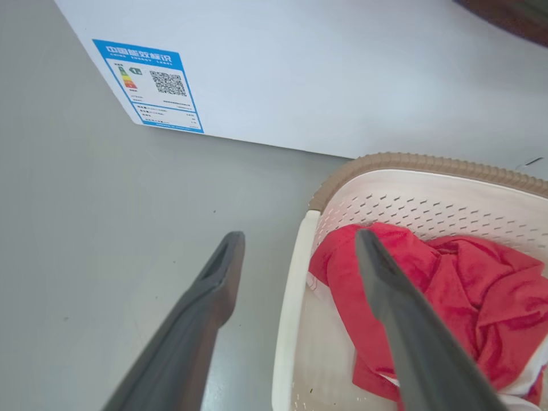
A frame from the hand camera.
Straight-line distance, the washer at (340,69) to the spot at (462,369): 20.2 centimetres.
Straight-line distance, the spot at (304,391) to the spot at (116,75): 33.0 centimetres.
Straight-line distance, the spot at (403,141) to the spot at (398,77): 8.7 centimetres.
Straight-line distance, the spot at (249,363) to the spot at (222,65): 27.8 centimetres.
